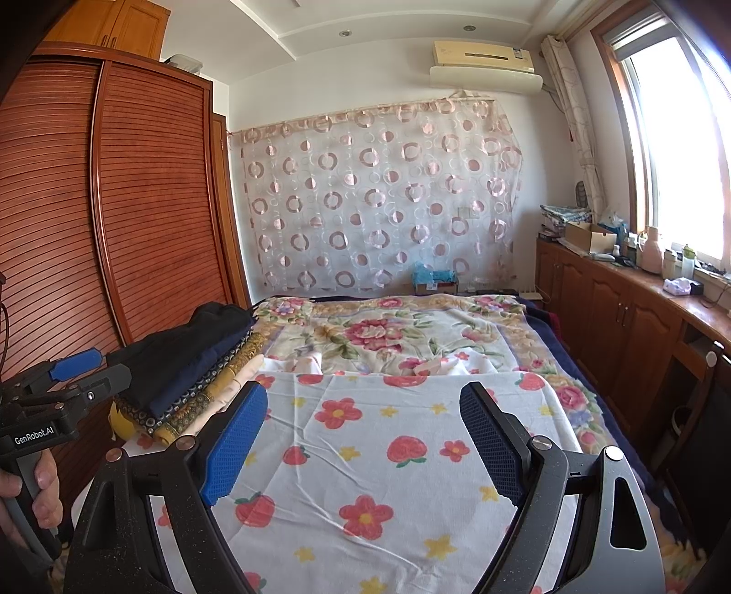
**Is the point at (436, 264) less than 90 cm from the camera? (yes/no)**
No

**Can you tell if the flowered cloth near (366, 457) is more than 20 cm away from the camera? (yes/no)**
Yes

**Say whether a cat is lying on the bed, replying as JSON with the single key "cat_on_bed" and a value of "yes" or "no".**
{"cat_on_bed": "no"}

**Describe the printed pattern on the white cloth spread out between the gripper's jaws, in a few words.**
strawberries, flowers and yellow stars

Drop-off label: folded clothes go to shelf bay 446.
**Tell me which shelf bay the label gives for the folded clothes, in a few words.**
shelf bay 446

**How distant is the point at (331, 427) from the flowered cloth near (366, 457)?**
7.7 cm

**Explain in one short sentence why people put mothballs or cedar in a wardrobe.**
They help keep moths from damaging the clothes.

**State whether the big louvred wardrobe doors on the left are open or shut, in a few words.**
they are shut

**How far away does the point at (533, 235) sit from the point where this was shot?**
183.0 cm

